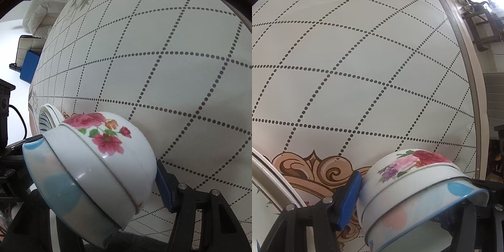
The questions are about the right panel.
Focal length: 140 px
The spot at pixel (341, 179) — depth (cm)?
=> The spot at pixel (341, 179) sits about 14.3 cm away.
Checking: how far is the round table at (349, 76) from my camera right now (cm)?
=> The camera is 13.0 cm from the round table at (349, 76).
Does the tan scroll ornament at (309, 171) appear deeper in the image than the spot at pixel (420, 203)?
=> yes
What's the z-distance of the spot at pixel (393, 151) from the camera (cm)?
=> Roughly 16.0 cm from the viewpoint.
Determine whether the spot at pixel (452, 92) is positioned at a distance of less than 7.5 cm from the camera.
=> no
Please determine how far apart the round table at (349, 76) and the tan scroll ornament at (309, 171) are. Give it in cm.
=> The distance is about 10.8 cm.
